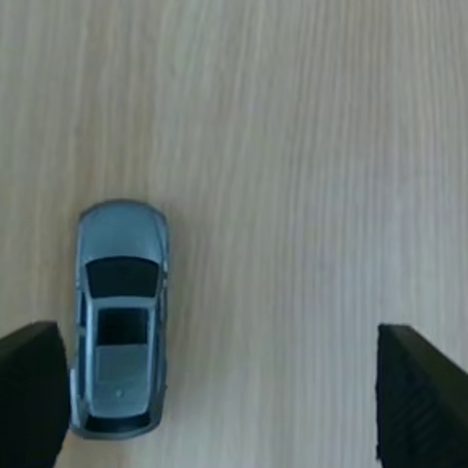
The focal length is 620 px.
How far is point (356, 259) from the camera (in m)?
0.21
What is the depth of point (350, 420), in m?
0.21
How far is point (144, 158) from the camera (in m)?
0.20
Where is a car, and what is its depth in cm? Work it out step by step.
Position in the image: (122, 253)
Opposite edges: (117, 438), (121, 200)
Size in pixels = √((121 − 117)² + (438 − 200)²) = 238 px
Real size ≈ 6.7 cm
Distance from the camera = focal length × real size / size in pixels = 620 × 6.7 / 238 = 17.5 cm
